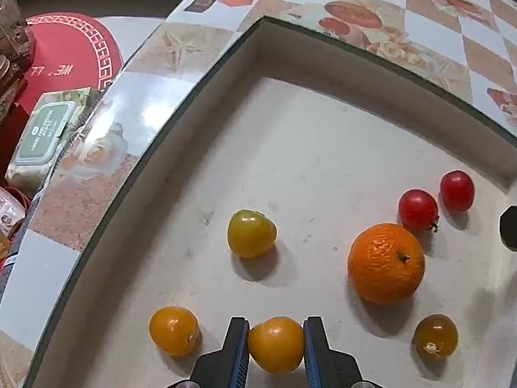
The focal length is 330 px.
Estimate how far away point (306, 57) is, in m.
0.193
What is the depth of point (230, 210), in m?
0.166
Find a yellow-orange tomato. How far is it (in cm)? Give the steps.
Pixel: (174, 329)
Edge pixels: (152, 315), (196, 344)
Span in pixels = sqrt((196 - 152)**2 + (344 - 315)**2) = 53 px
Actual span ~ 2.2 cm
Depth = focal length * actual span / span in pixels = 330 * 2.2 / 53 = 13.7 cm
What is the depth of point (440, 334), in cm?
13.7
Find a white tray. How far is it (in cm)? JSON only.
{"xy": [310, 132], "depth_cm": 18.7}
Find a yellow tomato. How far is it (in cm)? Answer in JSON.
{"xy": [274, 343], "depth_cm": 10.9}
